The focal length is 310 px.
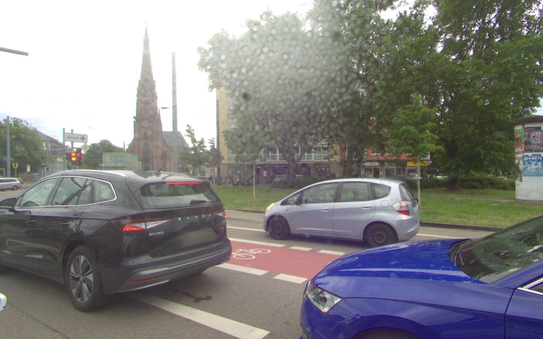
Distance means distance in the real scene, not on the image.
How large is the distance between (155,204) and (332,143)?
40169 millimetres

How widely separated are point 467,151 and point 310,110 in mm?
13025

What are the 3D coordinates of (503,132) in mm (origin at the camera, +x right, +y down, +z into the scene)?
(16908, -2579, 22181)

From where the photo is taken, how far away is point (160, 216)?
3.48 meters

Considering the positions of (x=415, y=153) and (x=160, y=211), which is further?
(x=415, y=153)

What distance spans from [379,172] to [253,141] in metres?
41.7

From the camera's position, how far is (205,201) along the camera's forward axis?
162 inches

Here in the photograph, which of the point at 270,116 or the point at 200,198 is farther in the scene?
the point at 270,116

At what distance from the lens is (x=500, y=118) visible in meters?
24.7

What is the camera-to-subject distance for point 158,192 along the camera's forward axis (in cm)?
377

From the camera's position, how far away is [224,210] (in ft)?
14.5

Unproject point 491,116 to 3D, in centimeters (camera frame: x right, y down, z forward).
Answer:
(1714, -394, 2371)

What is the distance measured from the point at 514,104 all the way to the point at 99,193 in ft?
90.5

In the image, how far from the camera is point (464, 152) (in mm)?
24451

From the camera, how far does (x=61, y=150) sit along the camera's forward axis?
1913 inches

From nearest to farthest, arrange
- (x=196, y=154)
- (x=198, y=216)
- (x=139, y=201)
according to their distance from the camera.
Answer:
(x=139, y=201), (x=198, y=216), (x=196, y=154)

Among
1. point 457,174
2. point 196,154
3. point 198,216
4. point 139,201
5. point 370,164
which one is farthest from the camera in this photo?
point 370,164

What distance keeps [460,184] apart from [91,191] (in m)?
31.9

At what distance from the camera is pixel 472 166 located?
23808 millimetres

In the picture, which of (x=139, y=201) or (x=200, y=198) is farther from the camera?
(x=200, y=198)

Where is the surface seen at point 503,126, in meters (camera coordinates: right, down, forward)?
(18.03, -3.20, 23.65)

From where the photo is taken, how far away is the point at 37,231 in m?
4.19

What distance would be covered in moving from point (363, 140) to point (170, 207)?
108 ft
